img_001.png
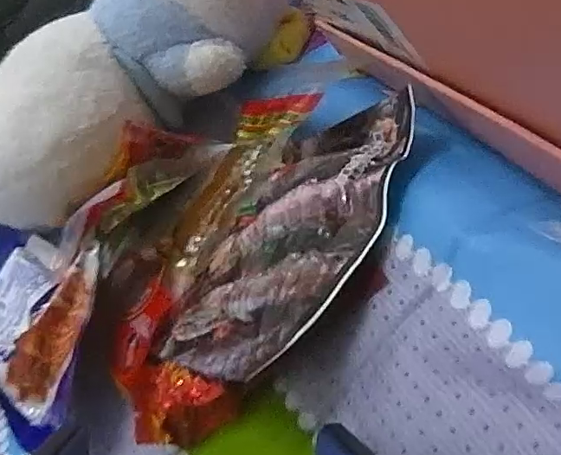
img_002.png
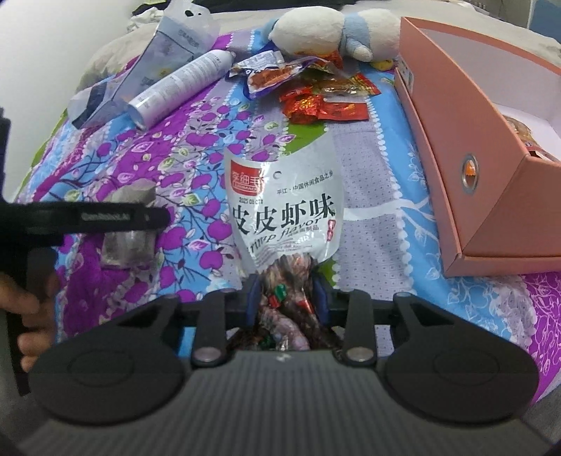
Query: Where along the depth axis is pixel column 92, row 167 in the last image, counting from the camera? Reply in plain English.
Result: Maybe 29.6 cm.
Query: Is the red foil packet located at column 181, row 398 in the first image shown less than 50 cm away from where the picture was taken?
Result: yes
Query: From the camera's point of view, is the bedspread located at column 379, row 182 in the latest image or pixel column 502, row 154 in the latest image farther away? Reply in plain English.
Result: Looks like the bedspread located at column 379, row 182 in the latest image.
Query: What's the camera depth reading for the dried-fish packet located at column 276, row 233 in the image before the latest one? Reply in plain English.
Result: The dried-fish packet located at column 276, row 233 in the image before the latest one sits about 21.2 cm away.
